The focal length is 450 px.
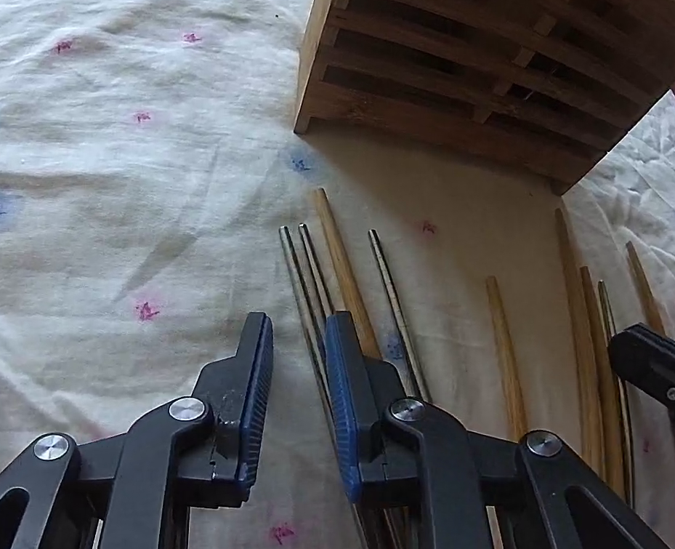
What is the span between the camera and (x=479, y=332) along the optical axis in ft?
0.502

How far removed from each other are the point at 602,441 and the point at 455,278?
0.309ft

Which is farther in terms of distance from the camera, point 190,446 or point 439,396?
point 439,396

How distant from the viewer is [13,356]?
10.1 centimetres

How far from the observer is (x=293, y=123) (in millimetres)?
168

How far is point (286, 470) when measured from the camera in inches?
4.52

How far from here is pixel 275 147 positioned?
0.159 m

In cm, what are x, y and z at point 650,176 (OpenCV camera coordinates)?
(21.8, -5.7, 24.9)

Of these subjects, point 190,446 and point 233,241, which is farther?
point 233,241

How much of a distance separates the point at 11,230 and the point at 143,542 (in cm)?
11.2

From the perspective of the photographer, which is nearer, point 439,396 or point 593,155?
point 439,396

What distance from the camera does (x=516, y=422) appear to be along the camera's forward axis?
0.462 feet

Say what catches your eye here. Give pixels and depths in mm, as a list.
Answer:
- wooden rack (504, 26): 123 mm
- creased cream tablecloth (61, 62): 145 mm

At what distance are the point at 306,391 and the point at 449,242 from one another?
0.258 ft

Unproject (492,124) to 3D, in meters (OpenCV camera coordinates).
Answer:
(0.063, -0.058, 0.165)

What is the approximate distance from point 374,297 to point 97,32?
0.164 meters

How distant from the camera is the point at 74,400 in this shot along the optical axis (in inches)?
4.05

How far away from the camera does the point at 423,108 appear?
158mm
